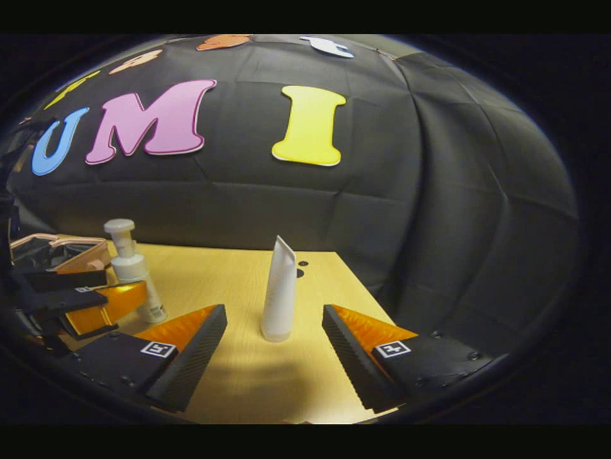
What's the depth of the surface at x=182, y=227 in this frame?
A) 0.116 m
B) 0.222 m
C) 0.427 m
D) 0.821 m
C) 0.427 m

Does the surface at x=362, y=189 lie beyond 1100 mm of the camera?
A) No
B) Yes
A) No

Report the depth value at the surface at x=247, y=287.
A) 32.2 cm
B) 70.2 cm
A) 32.2 cm

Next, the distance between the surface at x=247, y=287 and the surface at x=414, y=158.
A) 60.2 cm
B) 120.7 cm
A) 60.2 cm

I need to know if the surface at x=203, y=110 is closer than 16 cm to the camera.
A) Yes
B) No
B) No

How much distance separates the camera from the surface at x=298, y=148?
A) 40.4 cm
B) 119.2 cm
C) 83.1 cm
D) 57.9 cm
A) 40.4 cm

